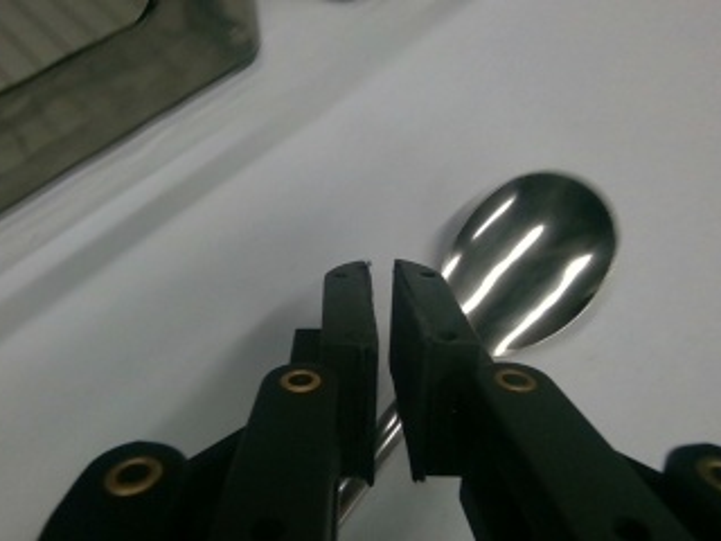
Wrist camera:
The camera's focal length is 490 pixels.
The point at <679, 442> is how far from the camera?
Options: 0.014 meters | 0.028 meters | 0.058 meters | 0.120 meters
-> 0.120 meters
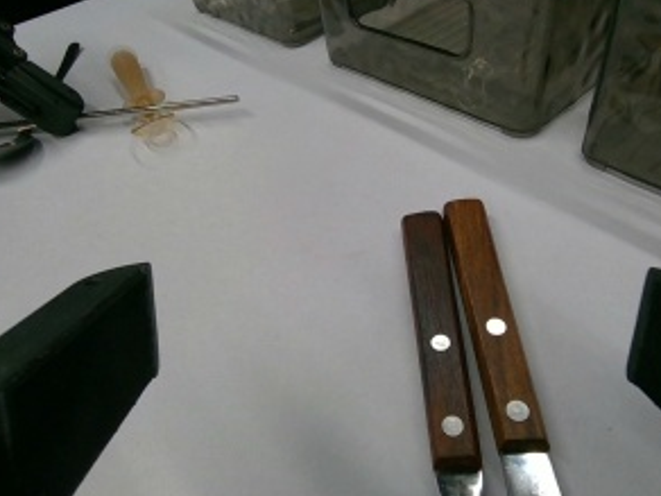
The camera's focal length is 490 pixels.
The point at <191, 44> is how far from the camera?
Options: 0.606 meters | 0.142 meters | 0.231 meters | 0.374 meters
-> 0.374 meters
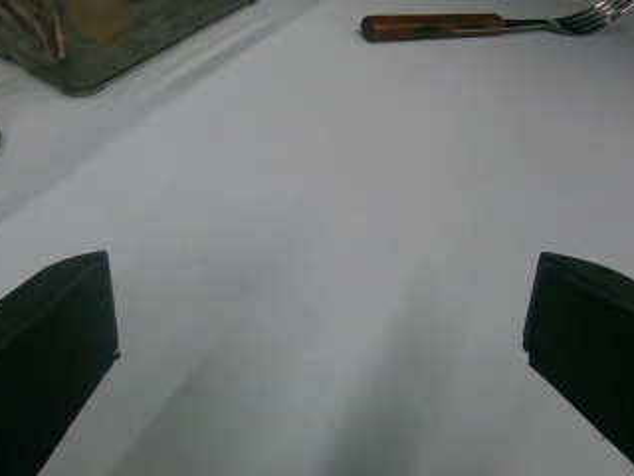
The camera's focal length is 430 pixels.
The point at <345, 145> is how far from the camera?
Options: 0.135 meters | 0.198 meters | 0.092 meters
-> 0.198 meters
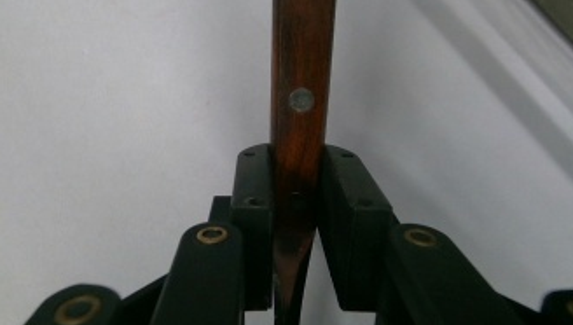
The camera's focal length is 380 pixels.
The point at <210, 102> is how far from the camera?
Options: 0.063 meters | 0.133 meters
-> 0.133 meters
